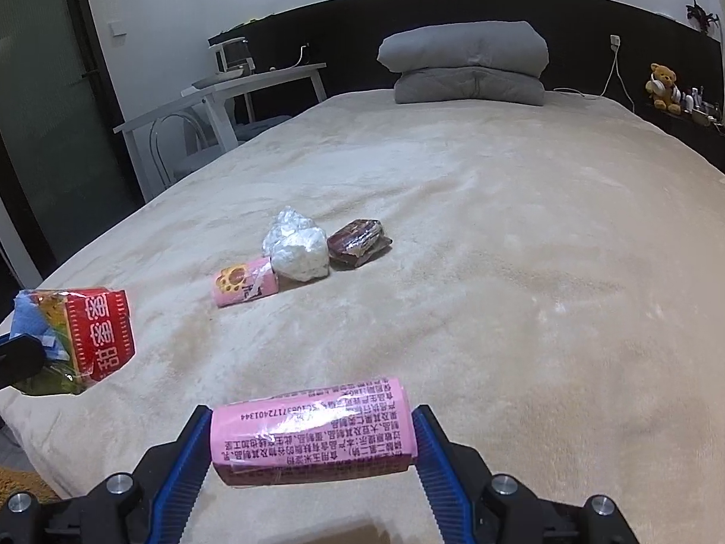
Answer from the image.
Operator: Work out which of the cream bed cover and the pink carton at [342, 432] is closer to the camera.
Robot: The pink carton is nearer.
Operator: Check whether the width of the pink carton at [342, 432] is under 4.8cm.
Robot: Yes
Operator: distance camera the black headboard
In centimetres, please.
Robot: Close to 145.0cm.
